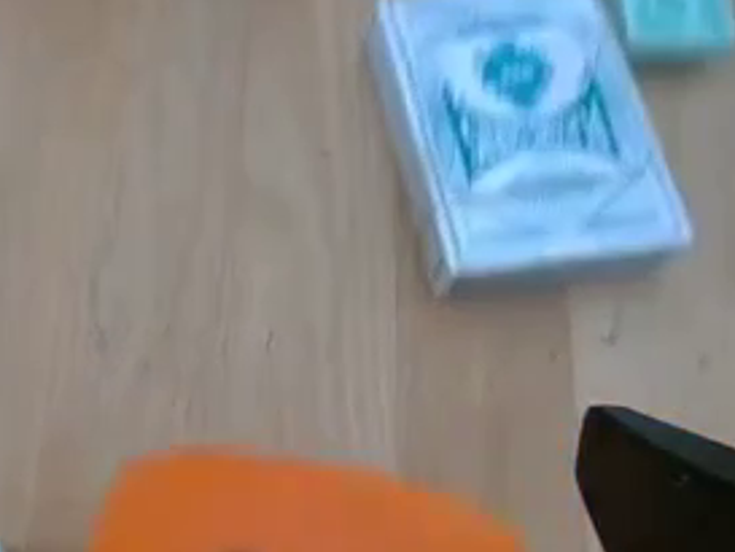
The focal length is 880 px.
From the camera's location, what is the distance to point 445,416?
23.8cm

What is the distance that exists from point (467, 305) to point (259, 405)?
0.211ft

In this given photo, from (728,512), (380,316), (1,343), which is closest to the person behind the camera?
(728,512)

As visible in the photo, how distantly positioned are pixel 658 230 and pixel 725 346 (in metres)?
0.039

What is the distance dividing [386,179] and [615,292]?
0.070 m

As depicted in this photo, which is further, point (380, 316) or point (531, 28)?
point (531, 28)

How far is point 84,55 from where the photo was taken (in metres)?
0.263

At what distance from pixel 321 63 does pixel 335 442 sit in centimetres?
11.9

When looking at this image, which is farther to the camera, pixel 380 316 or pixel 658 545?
pixel 380 316

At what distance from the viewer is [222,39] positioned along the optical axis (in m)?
0.273

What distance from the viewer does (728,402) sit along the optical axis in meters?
0.254

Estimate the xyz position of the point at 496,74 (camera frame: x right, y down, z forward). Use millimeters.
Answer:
(34, -57, 260)

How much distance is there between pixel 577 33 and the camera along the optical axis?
27.0cm

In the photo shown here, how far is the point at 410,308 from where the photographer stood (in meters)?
0.248

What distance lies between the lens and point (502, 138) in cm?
25.1

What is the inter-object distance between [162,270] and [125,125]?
5.0cm

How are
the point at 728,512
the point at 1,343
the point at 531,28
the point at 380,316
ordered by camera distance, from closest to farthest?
1. the point at 728,512
2. the point at 1,343
3. the point at 380,316
4. the point at 531,28

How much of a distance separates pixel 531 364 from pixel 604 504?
141mm

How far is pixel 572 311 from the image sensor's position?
0.842ft

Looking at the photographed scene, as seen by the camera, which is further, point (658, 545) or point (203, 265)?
point (203, 265)

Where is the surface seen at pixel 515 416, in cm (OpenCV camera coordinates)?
(3.7, 3.7, 24.1)

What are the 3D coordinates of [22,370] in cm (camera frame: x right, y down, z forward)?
(-9.2, 2.5, 22.1)

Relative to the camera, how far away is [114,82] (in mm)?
261
